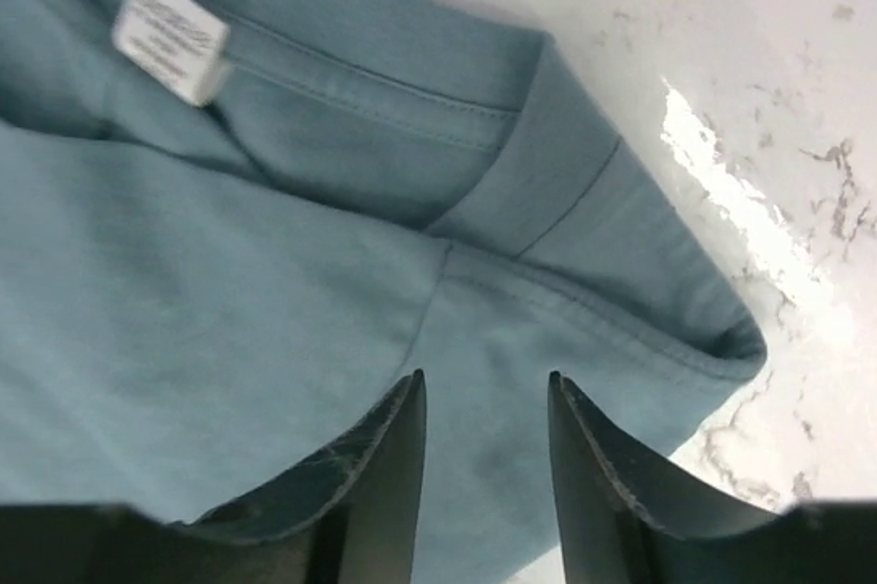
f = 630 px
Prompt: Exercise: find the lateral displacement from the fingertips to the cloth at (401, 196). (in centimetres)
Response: 2.1 cm to the left.

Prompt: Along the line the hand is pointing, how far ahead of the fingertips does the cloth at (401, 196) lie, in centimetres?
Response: 4.5 cm.

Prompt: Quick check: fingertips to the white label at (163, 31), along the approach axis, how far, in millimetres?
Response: 59 mm.

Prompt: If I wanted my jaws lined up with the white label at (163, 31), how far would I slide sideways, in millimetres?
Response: 73 mm to the left.

